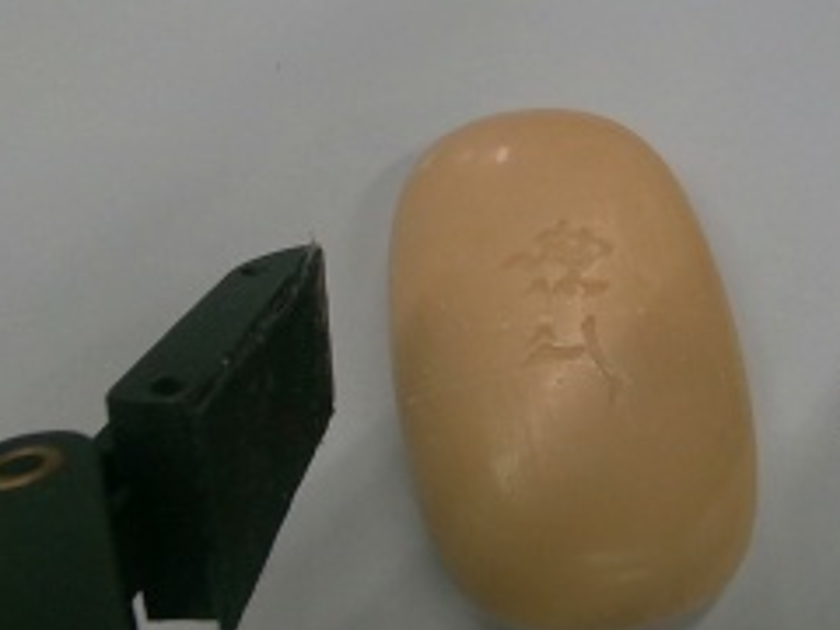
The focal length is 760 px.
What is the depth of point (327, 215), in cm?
15.6
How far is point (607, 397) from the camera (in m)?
0.116
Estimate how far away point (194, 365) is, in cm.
7.1
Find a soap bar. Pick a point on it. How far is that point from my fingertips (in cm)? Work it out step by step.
Where the fingertips would meet: at (576, 299), depth ≈ 11.4 cm
Soap bar: at (575, 414), depth ≈ 11.5 cm
Forward = object depth - fingertip depth = 11.5 - 11.4 = 0.1 cm
Right of the fingertips ≈ 0.0 cm
Down from the fingertips ≈ 1.8 cm
Distance = sqrt(forward^2 + right^2 + down^2) = sqrt(0.1^2 + 0.0^2 + 1.8^2) = 1.8 cm
